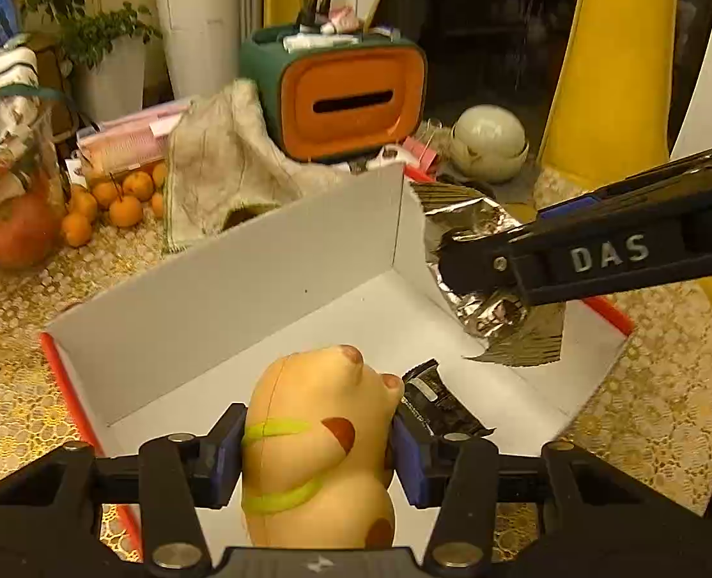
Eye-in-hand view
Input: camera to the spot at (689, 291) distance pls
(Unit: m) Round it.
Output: 0.44
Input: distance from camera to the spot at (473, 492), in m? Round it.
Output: 0.08
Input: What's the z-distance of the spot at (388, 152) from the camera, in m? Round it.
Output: 0.54
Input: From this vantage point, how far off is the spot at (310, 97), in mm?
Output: 475
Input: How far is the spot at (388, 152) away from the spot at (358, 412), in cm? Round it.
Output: 46
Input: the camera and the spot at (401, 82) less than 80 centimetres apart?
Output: yes
